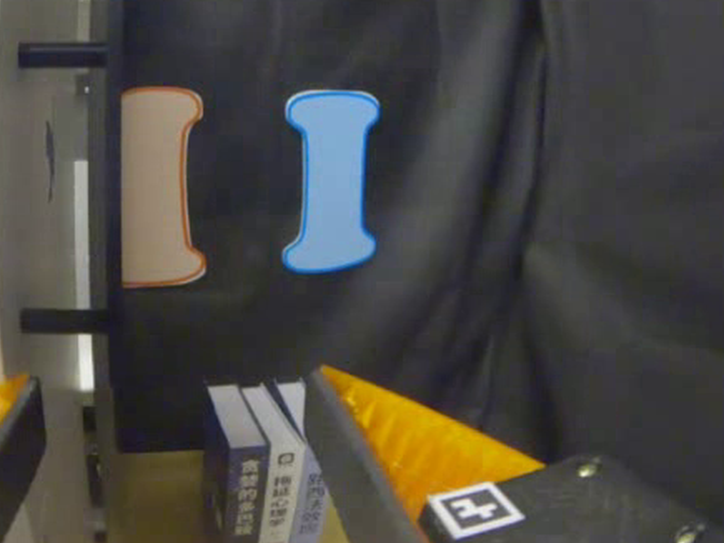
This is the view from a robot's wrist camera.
The point at 358,515 or the point at 250,427, which one's closer?
the point at 358,515

What distance is the point at 619,174 from the camera at? (Unit: inches)
about 32.3 inches

How far are the point at 619,174 and the point at 421,377 from each other? (Unit: inches)
about 20.4 inches

distance the point at 250,427 and the point at 247,415
(Unit: inches)
about 1.3 inches

Between the point at 323,385 and the point at 358,515, how far is it? (Unit: inches)
about 1.9 inches

Depth estimate for the point at 525,67, please. (Unit: inches)
about 35.6 inches

